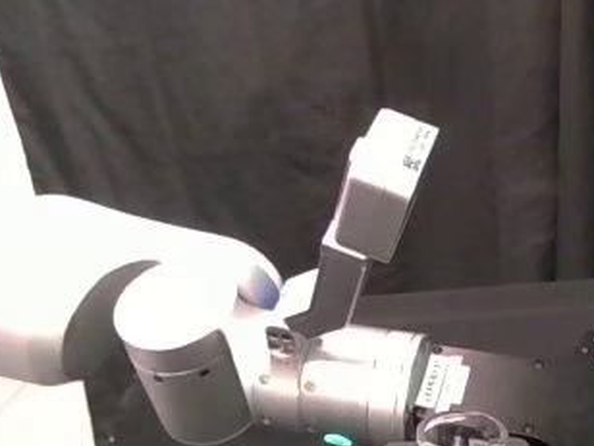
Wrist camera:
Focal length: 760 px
Say the depth of the spot at column 31, row 244.
(a) 209 millimeters
(b) 428 millimeters
b
What's the depth of the spot at column 105, row 27 in this frame?
(a) 1887 millimeters
(b) 1279 millimeters
(c) 2785 millimeters
(d) 4111 millimeters
b
what's the real distance the spot at column 552, row 263 to the spot at column 31, row 244
(a) 856 millimeters
(b) 1258 millimeters
a
How far off is the spot at column 537, row 203 from whoever took this picture?
(a) 2125 millimeters
(b) 1074 millimeters
(c) 1511 millimeters
(d) 764 millimeters
b
Checking: how far is the spot at column 294, row 178 from my camera right now?
(a) 1265 millimeters
(b) 587 millimeters
a
How far does the spot at column 552, row 263 lie from the point of view of this shot?
(a) 106 millimeters
(b) 1104 millimeters
(c) 506 millimeters
(d) 232 millimeters
b
Is the spot at column 222, row 416 more than 300 millimeters from where the picture was taken?
(a) No
(b) Yes
b
How far from the camera would you say the spot at column 317, row 255 is?
(a) 643 millimeters
(b) 1303 millimeters
(c) 2638 millimeters
b
